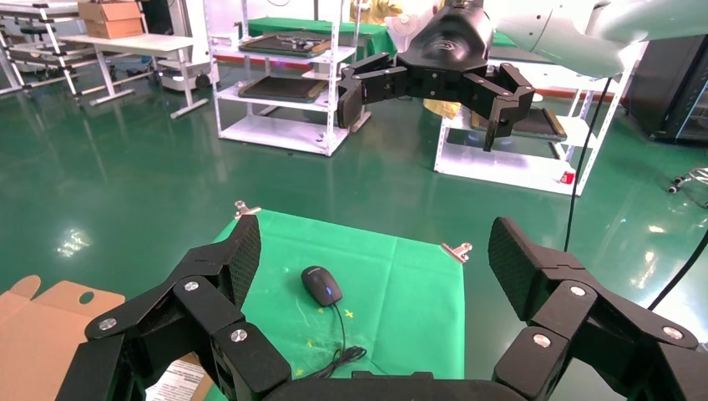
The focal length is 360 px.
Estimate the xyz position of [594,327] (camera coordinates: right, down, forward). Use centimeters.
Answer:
(6.6, 3.4, 9.9)

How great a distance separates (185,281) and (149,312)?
0.042ft

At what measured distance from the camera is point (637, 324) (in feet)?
0.306

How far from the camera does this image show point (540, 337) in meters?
0.086

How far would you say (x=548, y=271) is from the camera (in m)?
0.116

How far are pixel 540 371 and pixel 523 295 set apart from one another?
0.181 feet

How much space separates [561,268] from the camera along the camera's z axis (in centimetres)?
11.8

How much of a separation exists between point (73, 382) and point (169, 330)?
0.025 meters

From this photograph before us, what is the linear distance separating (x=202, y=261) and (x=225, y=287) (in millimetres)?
12

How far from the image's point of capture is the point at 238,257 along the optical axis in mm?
131

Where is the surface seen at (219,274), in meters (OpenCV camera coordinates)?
(-0.043, 0.022, 0.115)

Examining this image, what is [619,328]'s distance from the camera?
9.8 cm

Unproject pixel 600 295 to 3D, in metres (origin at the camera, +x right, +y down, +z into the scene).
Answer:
(0.071, 0.026, 0.104)

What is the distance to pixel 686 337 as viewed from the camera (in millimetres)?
90

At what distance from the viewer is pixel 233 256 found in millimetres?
125

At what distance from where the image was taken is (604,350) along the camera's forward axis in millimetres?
99
